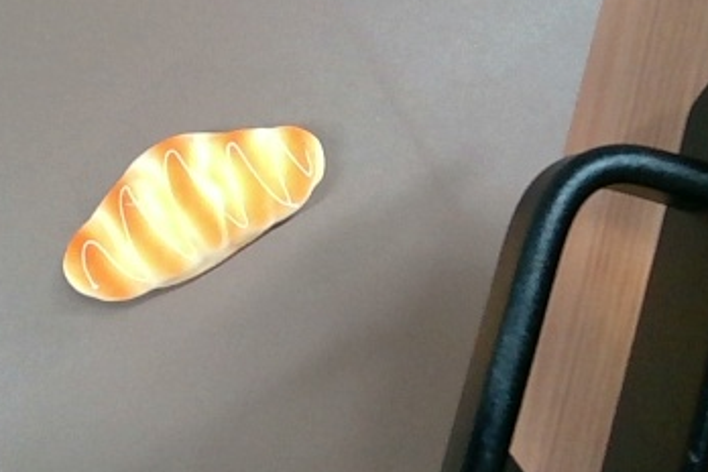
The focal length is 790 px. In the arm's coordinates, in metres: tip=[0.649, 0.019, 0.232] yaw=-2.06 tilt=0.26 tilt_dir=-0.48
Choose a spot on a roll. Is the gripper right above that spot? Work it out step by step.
Roll: at (192, 210)
Going straight down, the gripper lands at: (260, 324)
Error right in the image ≈ -0.033 m
Error up in the image ≈ 0.056 m
Image right, in the arm's axes = (cos(yaw), sin(yaw)) = (cos(-2.06), sin(-2.06)) = (-0.470, -0.883)
Image up, in the arm's axes = (-sin(yaw), cos(yaw)) = (0.883, -0.470)
Move = error right × image right + error up × image up = -0.033 × (-0.470, -0.883) + 0.056 × (0.883, -0.470) = (0.065, 0.003) m
Target = tip + move = (0.649, 0.019) + (0.065, 0.003) = (0.714, 0.022) m
Length of the move = √(0.065² + 0.003²) = 0.065 m
Lined up (within 0.02 m)? 0.065 ≥ 0.02, so no
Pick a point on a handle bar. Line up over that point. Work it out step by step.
Handle bar: at (544, 283)
Going straight down, the gripper lands at: (260, 324)
Error right in the image ≈ 0.056 m
Error up in the image ≈ 0.030 m
Image right, in the arm's axes = (cos(yaw), sin(yaw)) = (cos(-2.06), sin(-2.06)) = (-0.470, -0.883)
Image up, in the arm's axes = (-sin(yaw), cos(yaw)) = (0.883, -0.470)
Move = error right × image right + error up × image up = 0.056 × (-0.470, -0.883) + 0.030 × (0.883, -0.470) = (0.000, -0.064) m
Target = tip + move = (0.649, 0.019) + (0.000, -0.064) = (0.649, -0.045) m
Length of the move = √(0.000² + (-0.064)²) = 0.064 m
Lined up before moving (within 0.02 m)? 0.064 ≥ 0.02, so no
